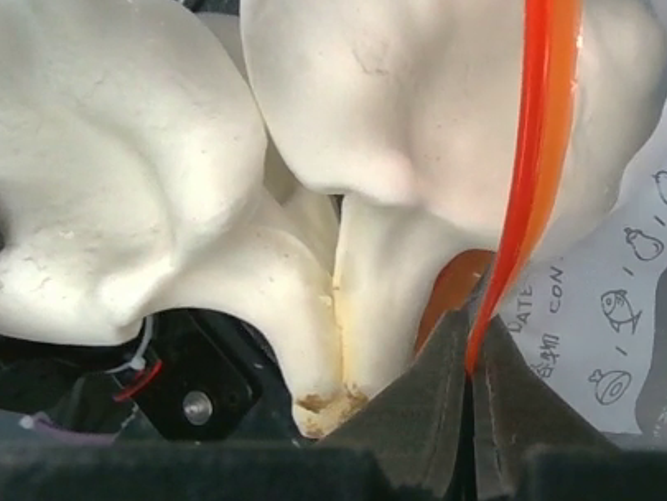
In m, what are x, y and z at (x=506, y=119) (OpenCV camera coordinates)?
(0.032, -0.024, 0.128)

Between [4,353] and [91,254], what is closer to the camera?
[91,254]

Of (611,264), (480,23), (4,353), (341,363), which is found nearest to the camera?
(480,23)

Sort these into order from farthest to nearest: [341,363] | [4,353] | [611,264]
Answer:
[4,353] → [611,264] → [341,363]

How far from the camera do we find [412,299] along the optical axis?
14.0 centimetres

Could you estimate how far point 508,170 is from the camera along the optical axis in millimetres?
130

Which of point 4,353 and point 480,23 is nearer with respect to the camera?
point 480,23

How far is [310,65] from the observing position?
12.3cm

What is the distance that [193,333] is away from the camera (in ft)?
1.491

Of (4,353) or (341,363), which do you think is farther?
(4,353)

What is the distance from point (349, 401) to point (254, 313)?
0.085 feet

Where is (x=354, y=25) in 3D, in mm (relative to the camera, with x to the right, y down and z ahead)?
(4, -38, 121)

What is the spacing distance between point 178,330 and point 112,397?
6.9cm

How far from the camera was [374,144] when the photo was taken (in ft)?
0.411

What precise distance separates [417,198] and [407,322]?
2.7cm

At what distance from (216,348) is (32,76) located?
326mm

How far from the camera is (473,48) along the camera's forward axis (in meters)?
0.124

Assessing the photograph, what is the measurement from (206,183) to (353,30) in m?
0.037

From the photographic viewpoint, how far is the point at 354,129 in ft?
0.408

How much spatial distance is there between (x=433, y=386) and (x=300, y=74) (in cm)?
5.8

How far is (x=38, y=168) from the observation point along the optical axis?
140 mm

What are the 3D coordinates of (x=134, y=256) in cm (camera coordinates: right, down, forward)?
(-3.7, 0.1, 14.6)

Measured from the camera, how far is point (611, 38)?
4.89 inches
